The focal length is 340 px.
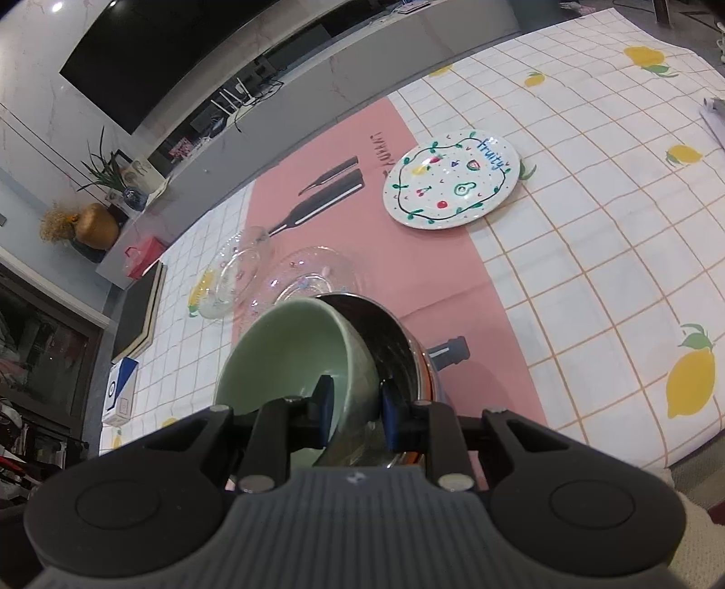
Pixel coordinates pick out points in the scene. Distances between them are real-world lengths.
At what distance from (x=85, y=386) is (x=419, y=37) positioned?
118.74 inches

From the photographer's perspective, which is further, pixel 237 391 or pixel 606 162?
pixel 606 162

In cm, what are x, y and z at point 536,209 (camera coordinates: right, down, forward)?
(15.1, -8.2, 25.1)

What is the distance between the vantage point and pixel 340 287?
323 millimetres

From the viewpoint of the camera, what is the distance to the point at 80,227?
168.2cm

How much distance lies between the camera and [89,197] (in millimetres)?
1728

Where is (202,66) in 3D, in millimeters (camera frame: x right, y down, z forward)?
(-817, -1265, 1317)

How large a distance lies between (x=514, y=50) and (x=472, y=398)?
530 mm

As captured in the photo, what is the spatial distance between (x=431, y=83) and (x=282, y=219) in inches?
12.54

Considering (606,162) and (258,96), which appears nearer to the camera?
(606,162)

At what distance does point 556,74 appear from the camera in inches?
12.20

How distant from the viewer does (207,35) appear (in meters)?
1.116

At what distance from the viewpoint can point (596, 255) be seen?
0.205 metres

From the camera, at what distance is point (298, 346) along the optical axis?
0.166 m

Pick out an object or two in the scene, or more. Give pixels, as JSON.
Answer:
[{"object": "steel pot", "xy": [399, 344]}]

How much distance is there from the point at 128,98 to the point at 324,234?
5.928 ft

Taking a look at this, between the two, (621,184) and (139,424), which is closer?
(621,184)

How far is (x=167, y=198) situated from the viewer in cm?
167.1
